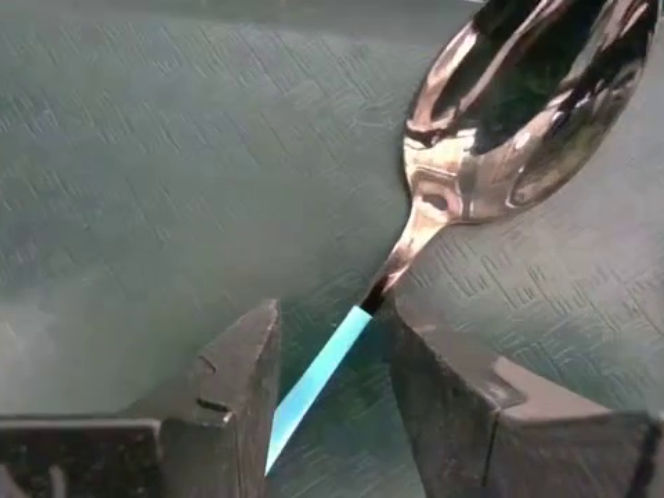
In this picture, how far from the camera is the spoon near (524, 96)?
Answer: About 11.3 cm.
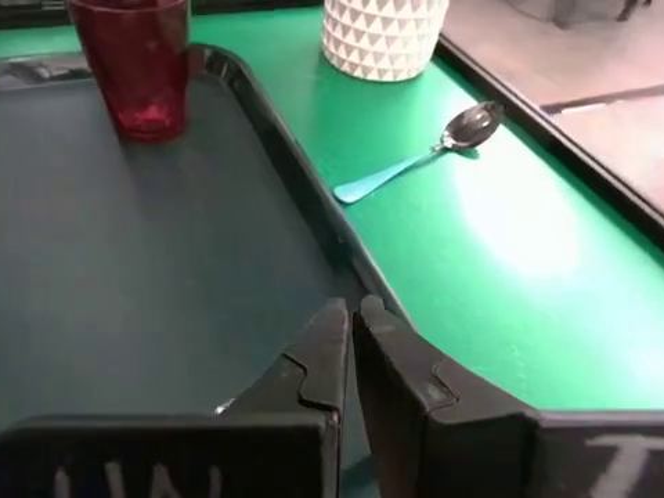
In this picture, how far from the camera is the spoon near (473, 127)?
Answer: About 46.5 cm.
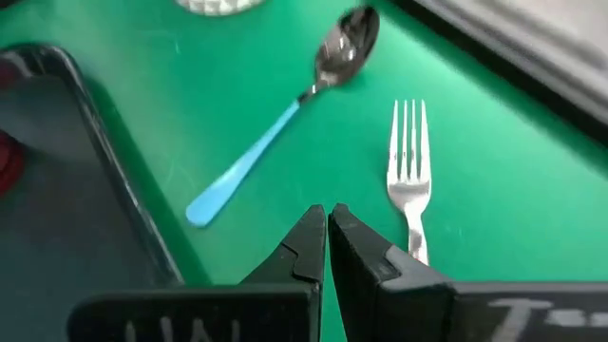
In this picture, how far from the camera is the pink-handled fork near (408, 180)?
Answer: About 22.2 cm.
